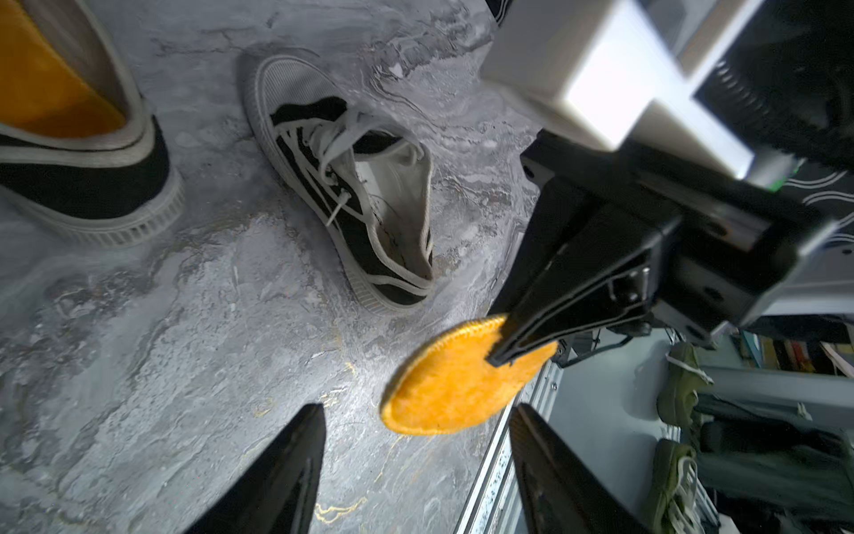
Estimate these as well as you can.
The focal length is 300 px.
Q1. Say whether the black white-laced sneaker near (321, 128) is left of the gripper.
A1. yes

Q2. In the end effector frame, what up/down move lines me up with the fuzzy orange insole near (66, 112)? Use centimetres. Roughly is fine.
A2. up 8

Q3. Determine if the end effector, advanced 30 cm along its pointing direction, would still be short of the black white-laced sneaker near (321, 128).
A3. no

Q4. How far is the fuzzy orange insole near (66, 112) displaced sideways from the gripper fingers? Use centimetres. Roughly is fine.
A4. left 21

Q5. Figure out if the end effector must move up or down in its own image frame to point at the black white-laced sneaker near (321, 128).
A5. up

Q6. What's the range from the camera to the fuzzy orange insole near (66, 112)? Use centimetres. Roughly is fine. Leave out the unit.
A6. 18

